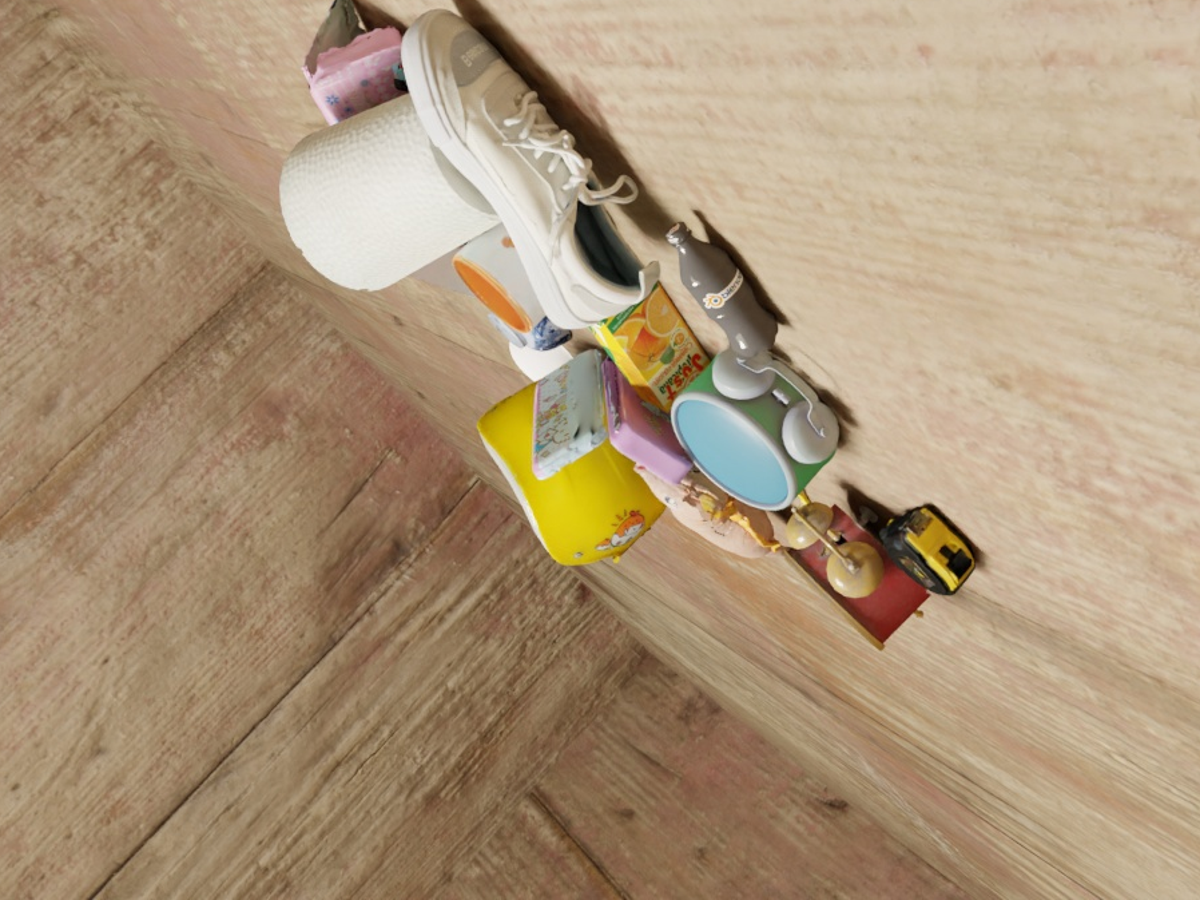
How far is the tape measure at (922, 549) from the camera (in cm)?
95.0
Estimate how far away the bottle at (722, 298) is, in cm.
83.5
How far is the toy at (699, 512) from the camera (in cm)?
116.7
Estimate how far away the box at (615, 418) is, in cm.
108.4
